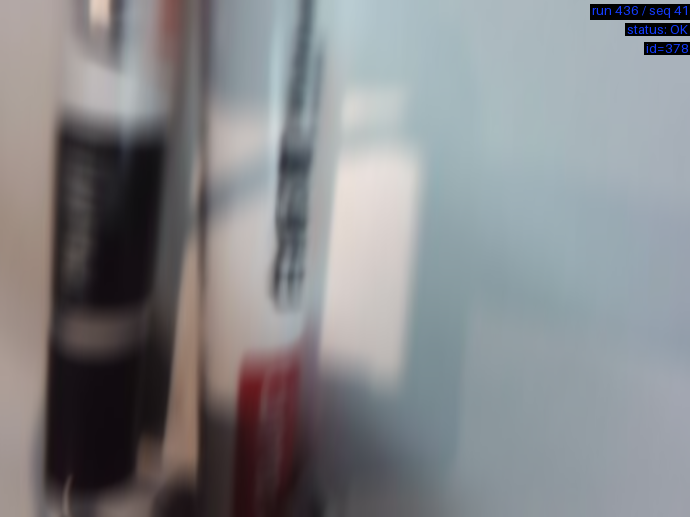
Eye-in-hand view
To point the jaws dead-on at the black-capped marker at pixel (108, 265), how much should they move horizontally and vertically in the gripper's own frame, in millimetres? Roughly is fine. left by 17 and up by 38
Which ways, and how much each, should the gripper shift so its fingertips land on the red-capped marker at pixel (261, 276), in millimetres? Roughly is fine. right by 4, up by 39 and forward by 0
